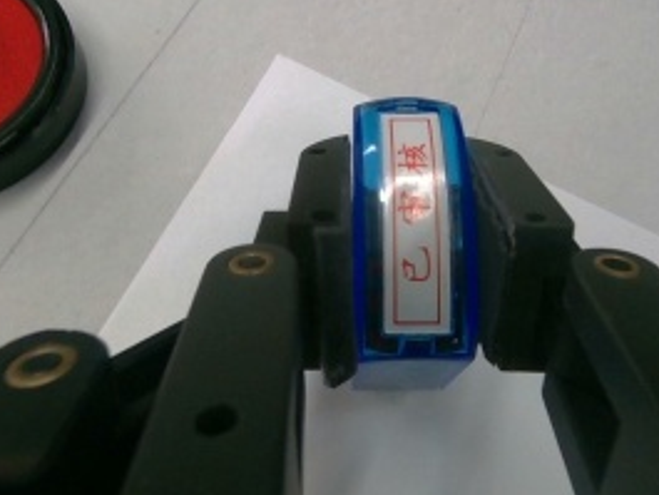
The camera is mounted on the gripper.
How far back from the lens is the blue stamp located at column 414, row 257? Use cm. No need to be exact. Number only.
8
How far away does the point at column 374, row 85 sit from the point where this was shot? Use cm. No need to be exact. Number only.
16
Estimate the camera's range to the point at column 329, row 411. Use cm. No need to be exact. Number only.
13
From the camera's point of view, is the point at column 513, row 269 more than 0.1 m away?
Nope
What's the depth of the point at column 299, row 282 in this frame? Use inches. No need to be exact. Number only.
3
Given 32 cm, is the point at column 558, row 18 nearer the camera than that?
Yep
